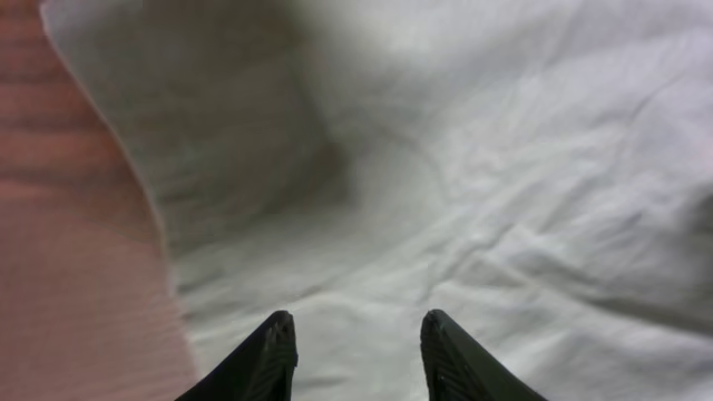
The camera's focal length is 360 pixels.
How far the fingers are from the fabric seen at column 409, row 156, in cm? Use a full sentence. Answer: From the fingertips, the distance to the fabric seen at column 409, row 156 comes to 8.6 cm.
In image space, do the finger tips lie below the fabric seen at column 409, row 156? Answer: Yes.
